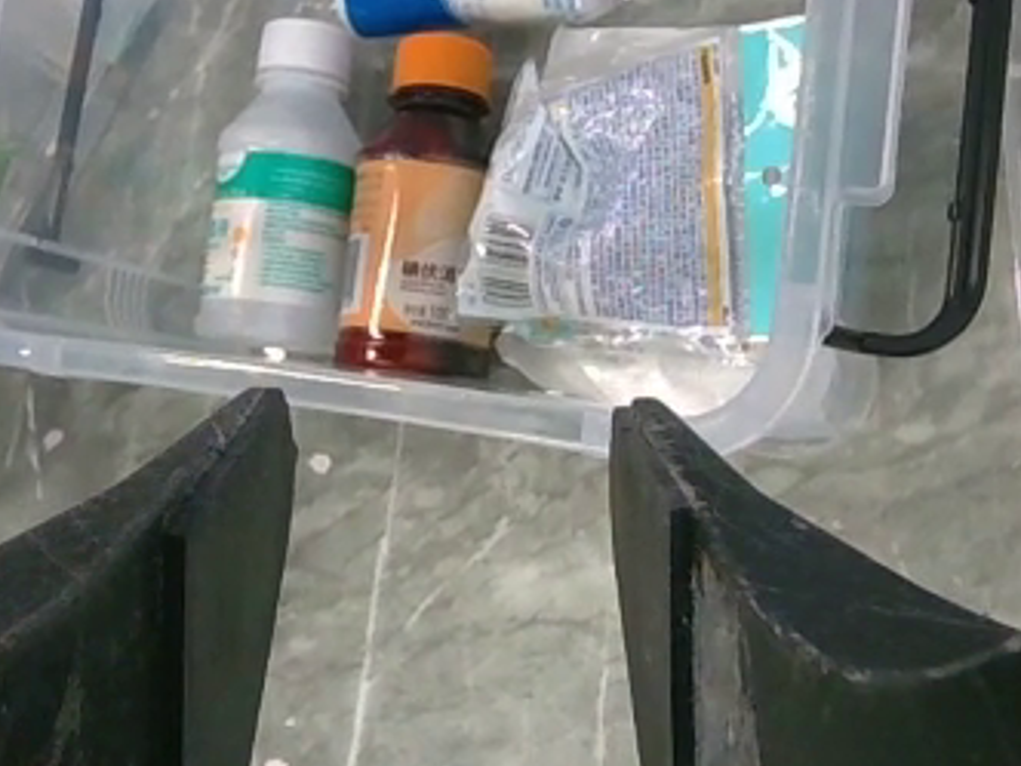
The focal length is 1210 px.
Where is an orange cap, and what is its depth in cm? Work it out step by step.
Position in the image: (435, 59)
Opposite edges: (394, 58), (492, 68)
Size in pixels = √((492 − 394)² + (68 − 58)²) = 99 px
True size ≈ 2.9 cm
Distance from the camera = focal length × true size ÷ size in pixels = 1210 × 2.9 ÷ 99 = 35.4 cm
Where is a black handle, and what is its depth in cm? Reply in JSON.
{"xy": [976, 189], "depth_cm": 25.0}
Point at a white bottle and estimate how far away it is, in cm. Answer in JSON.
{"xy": [284, 173], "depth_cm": 35.3}
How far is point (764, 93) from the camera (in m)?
0.298
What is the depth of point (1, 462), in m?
0.437
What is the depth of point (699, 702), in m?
0.088
